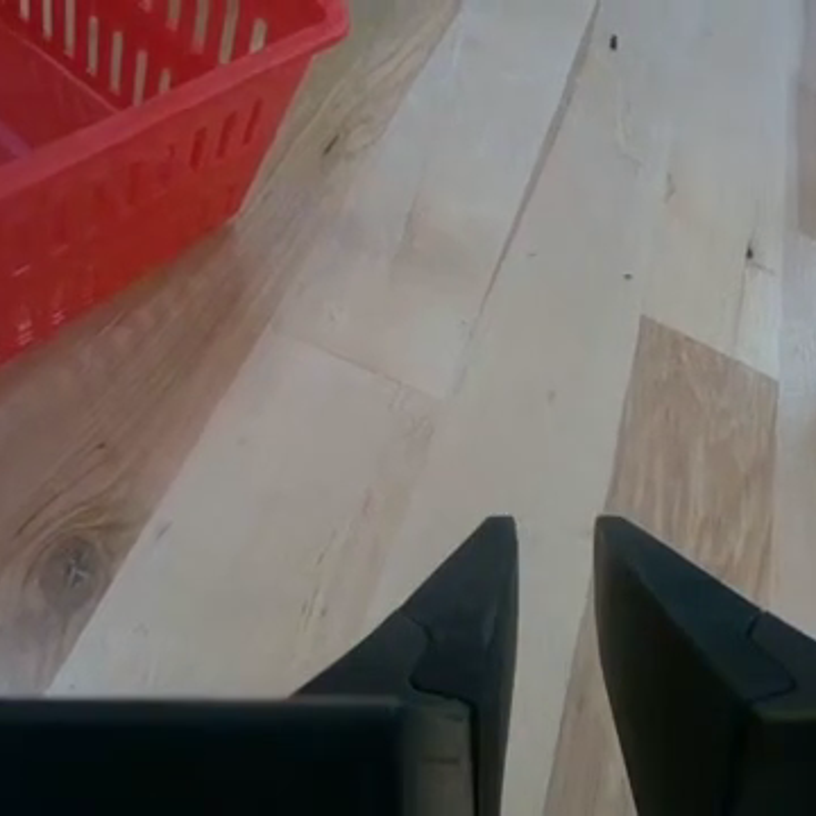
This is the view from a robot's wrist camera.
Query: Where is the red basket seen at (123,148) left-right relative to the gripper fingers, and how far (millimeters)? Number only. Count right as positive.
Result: -65
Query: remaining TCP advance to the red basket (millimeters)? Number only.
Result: 17
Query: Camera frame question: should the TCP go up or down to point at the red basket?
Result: up
